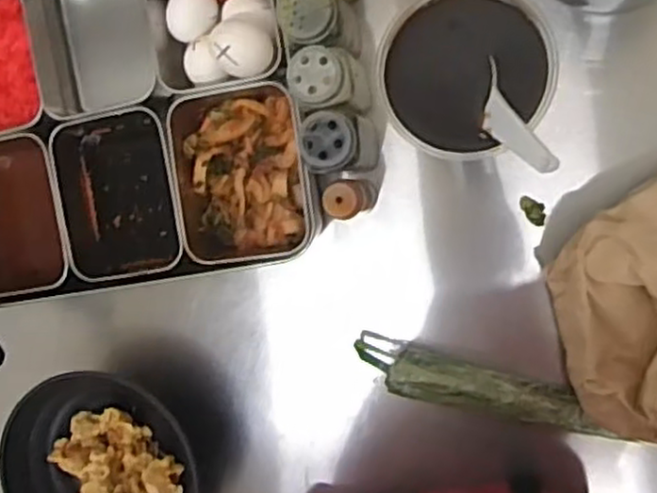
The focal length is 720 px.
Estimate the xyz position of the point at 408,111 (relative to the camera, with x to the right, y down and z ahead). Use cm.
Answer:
(5.4, -9.2, 50.0)

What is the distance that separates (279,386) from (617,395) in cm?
73.0

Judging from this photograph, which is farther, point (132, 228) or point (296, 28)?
point (132, 228)

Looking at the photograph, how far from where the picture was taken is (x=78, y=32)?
63.3 centimetres

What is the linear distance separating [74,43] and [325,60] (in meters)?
0.266

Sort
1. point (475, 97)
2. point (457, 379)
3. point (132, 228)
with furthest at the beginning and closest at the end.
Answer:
point (132, 228)
point (457, 379)
point (475, 97)

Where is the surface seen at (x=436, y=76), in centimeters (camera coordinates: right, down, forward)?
(7.3, -11.5, 49.6)

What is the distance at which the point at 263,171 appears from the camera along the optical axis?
0.605 m

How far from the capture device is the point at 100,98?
2.111 ft

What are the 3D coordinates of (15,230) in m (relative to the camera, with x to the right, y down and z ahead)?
(-0.303, -0.016, 0.688)

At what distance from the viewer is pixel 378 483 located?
0.655 m

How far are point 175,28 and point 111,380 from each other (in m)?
0.315

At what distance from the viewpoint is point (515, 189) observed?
90.8 cm

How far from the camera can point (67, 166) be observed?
611 millimetres

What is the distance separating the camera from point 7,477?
61.3cm

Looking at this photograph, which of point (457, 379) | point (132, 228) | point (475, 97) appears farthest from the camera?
point (132, 228)

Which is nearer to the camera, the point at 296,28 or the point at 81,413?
the point at 296,28

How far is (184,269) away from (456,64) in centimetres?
26.2

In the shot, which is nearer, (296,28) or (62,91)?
(296,28)

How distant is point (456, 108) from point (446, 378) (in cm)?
21.0

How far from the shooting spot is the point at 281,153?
0.611 metres

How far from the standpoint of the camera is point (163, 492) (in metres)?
0.624
